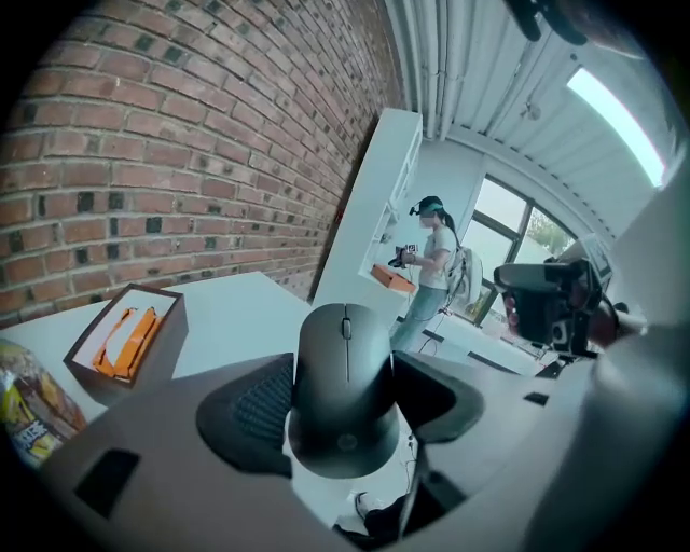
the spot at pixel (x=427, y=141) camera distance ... 176.1 cm
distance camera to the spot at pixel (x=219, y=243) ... 46.7 cm
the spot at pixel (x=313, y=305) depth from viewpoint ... 127.3 cm
